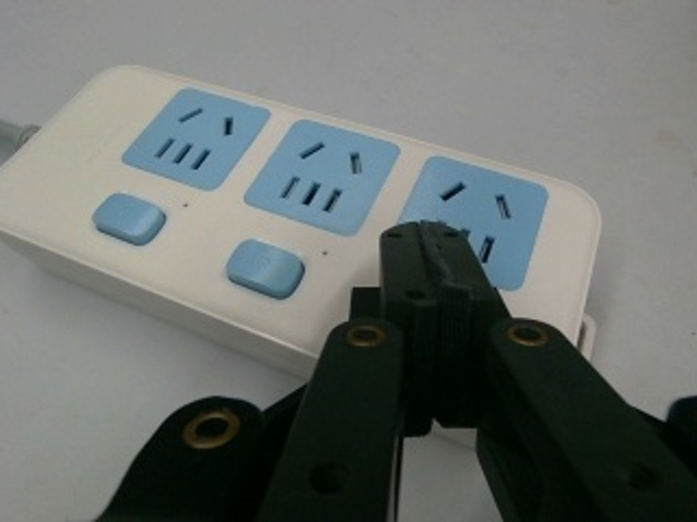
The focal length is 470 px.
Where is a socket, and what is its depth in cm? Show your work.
Pixel: (480, 218)
Edges: (409, 202), (534, 241)
Apparent span = √((534 − 409)² + (241 − 202)²) = 131 px
True span ≈ 3.3 cm
Depth = focal length × true span / apparent span = 470 × 3.3 / 131 = 11.8 cm
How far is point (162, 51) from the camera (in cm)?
20.6
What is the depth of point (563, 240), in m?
0.12
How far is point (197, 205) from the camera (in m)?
0.13
